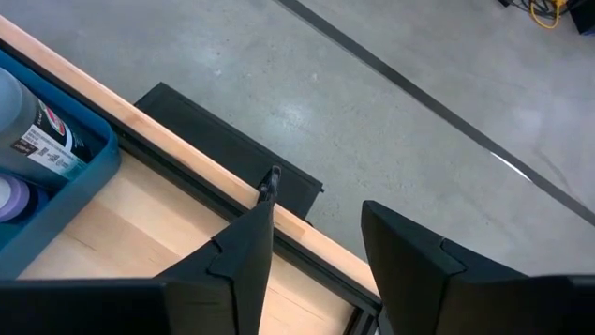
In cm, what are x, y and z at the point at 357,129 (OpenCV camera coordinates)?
(26.8, -17.2, 137.0)

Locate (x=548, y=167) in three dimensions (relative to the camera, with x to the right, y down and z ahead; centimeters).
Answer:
(132.4, 0.0, 160.2)

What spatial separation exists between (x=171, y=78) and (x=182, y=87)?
5.7 cm

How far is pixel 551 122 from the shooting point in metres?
1.71

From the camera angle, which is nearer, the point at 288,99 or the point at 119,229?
the point at 119,229

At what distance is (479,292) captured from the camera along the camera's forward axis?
0.05 meters

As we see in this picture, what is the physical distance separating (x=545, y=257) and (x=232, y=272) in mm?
1848

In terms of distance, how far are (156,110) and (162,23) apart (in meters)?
0.82

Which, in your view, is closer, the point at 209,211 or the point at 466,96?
the point at 209,211

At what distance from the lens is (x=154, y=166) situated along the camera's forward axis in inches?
11.82

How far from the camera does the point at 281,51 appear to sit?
1388 mm

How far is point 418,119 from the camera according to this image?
1475 mm

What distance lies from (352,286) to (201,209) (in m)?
0.17

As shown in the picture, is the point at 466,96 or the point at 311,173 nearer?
the point at 311,173

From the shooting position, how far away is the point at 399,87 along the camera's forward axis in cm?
150.3

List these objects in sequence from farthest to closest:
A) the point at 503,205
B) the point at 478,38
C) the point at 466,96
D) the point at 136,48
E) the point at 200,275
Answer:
1. the point at 478,38
2. the point at 466,96
3. the point at 503,205
4. the point at 136,48
5. the point at 200,275

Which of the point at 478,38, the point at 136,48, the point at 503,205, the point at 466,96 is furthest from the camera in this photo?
the point at 478,38

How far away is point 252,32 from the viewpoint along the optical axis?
1.38 m

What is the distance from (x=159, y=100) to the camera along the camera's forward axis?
0.67 meters

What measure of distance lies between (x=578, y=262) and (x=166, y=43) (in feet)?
7.02

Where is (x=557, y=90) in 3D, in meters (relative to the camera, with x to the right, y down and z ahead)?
(1.545, -0.455, 1.799)

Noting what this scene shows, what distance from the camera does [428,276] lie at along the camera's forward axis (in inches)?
2.52

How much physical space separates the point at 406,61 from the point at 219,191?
1.53 meters
